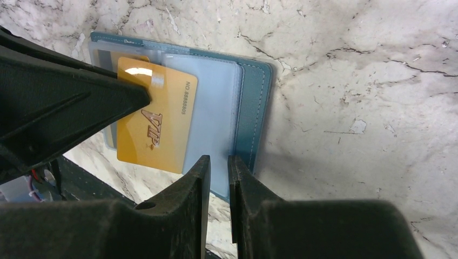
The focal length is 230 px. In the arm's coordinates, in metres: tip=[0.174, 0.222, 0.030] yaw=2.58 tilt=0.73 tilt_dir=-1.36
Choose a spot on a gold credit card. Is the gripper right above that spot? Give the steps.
Gold credit card: at (153, 130)
Where the gripper would land: (229, 153)
Error right in the image ~ -0.059 m
Error up in the image ~ 0.009 m
Image right, in the arm's axes = (cos(yaw), sin(yaw)) = (cos(2.58), sin(2.58)) = (-0.846, 0.533)
Image up, in the arm's axes = (-sin(yaw), cos(yaw)) = (-0.533, -0.846)
Move = error right * image right + error up * image up = -0.059 * (-0.846, 0.533) + 0.009 * (-0.533, -0.846) = (0.045, -0.039) m
Goal = tip + move = (0.174, 0.222) + (0.045, -0.039) = (0.219, 0.183) m
Distance to move = sqrt(0.045**2 + (-0.039)**2) = 0.060 m
Lined up (within 0.02 m)? 0.060 >= 0.02, so no
